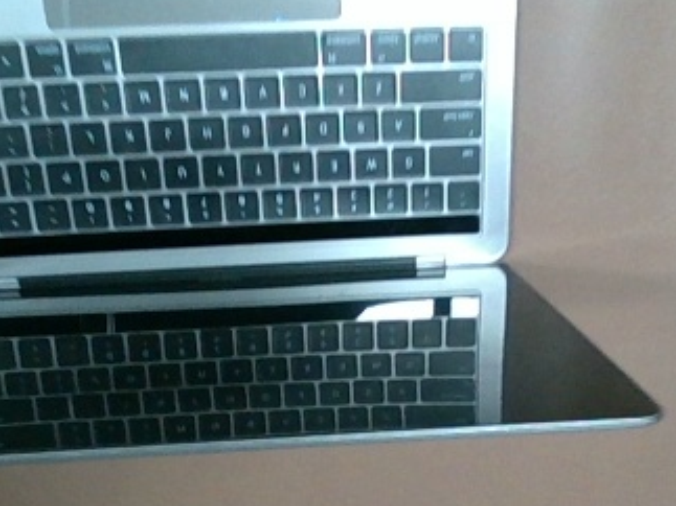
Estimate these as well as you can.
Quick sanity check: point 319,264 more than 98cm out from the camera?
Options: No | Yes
No
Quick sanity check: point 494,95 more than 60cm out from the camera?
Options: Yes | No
No
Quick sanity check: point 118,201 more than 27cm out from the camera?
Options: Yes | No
Yes
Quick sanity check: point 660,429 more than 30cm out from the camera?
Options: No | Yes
Yes
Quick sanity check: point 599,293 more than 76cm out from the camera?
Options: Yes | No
No
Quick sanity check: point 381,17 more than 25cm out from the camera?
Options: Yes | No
Yes
